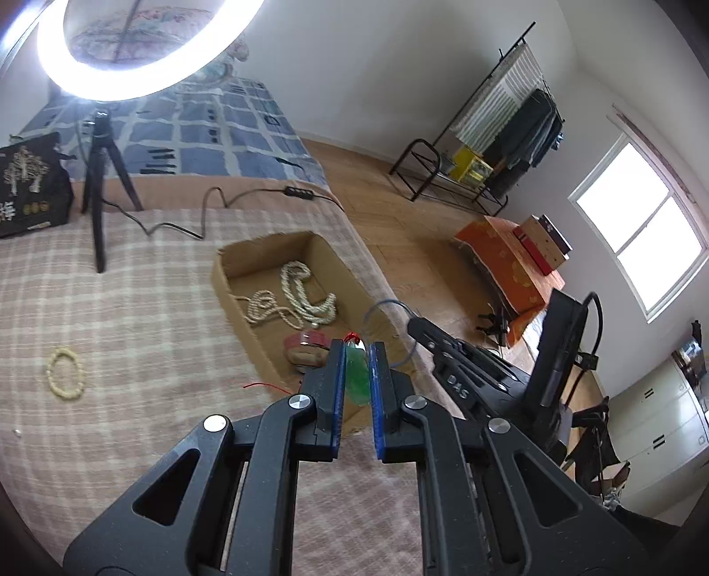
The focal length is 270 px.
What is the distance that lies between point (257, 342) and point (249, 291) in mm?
120

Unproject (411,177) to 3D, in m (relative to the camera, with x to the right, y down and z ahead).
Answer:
(0.464, -0.841, 2.123)

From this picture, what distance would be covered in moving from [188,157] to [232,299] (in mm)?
438

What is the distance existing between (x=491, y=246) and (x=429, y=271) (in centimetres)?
50.9

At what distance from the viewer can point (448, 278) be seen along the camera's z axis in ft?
4.571

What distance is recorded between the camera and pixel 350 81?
138.0 centimetres

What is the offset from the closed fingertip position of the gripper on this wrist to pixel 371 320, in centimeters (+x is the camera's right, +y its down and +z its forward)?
(2.3, 2.4, 25.5)

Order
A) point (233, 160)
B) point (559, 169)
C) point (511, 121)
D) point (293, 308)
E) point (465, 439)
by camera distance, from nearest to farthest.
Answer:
point (465, 439), point (293, 308), point (233, 160), point (511, 121), point (559, 169)

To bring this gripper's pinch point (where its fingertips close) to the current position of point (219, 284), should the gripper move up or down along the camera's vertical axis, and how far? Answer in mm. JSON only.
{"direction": "up", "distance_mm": 28}

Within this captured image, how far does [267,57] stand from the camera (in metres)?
1.041

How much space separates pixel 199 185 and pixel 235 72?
1.143 metres

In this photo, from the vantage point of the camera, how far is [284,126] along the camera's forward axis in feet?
2.743

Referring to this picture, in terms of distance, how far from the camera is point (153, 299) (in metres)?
0.272

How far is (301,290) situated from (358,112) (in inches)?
66.15

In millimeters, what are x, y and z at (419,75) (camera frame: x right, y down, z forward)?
(452, -1422, 1487)

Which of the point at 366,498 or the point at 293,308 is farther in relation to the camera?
the point at 293,308

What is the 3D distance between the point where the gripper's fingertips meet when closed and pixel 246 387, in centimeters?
21.1

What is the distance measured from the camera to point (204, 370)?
261 mm

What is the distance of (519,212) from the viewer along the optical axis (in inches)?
105.10

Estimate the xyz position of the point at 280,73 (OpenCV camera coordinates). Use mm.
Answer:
(-413, -1142, 1159)

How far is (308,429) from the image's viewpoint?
6.9 centimetres

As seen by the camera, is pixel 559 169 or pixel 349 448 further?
pixel 559 169

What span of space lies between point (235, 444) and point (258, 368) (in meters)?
0.246

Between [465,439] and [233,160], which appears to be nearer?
[465,439]

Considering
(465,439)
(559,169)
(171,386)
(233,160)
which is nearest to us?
(465,439)

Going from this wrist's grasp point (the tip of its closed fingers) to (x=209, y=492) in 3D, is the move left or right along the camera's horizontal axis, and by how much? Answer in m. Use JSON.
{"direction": "left", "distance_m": 0.032}

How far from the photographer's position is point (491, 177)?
7.091 feet
